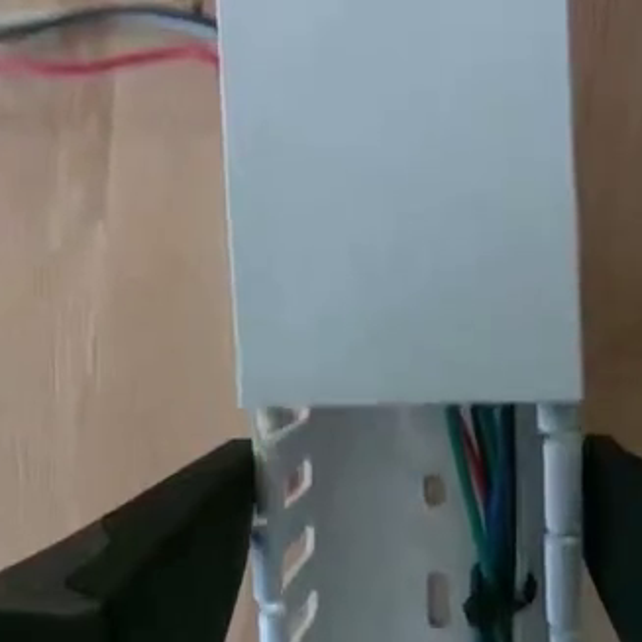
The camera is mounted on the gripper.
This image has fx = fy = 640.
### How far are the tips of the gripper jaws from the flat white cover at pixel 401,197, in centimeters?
About 4.7 cm.

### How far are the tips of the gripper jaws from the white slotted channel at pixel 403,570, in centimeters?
About 3.1 cm.

